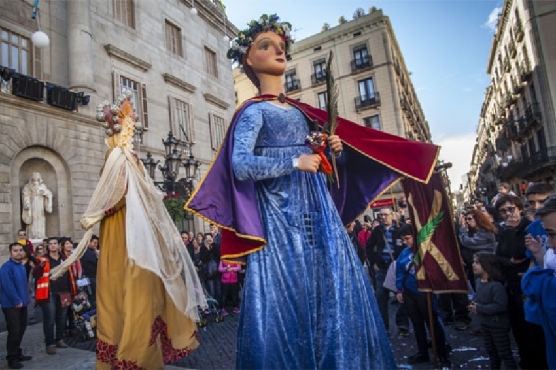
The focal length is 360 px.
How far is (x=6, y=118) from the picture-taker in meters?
9.53

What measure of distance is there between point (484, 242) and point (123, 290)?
4.80 m

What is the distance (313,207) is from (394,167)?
0.58 metres

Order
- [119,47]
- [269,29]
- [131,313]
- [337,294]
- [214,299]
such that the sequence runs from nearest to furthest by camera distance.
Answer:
1. [337,294]
2. [269,29]
3. [131,313]
4. [214,299]
5. [119,47]

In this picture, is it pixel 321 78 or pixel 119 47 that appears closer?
pixel 119 47

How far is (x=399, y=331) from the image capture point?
203 inches

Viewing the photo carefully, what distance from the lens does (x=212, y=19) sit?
2009 cm

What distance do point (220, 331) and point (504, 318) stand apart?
4224mm

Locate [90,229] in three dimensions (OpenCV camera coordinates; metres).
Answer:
(-1.86, 0.44, 3.55)

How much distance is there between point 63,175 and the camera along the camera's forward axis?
11070mm

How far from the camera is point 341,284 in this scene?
184 cm

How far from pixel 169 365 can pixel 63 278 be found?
3.12 m

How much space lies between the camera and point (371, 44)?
2867cm

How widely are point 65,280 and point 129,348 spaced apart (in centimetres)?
369

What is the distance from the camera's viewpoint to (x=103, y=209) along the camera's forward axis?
3.45 metres

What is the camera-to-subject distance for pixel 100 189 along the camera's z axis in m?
3.49

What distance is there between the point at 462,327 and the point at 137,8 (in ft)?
53.2

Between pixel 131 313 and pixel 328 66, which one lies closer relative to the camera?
pixel 328 66

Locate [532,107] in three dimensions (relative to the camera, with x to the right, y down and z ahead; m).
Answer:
(17.02, -5.19, 23.89)

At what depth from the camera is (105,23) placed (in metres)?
13.4

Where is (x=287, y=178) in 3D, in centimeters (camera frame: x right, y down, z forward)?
(6, -4, 207)

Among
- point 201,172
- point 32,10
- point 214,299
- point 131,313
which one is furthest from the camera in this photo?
point 201,172
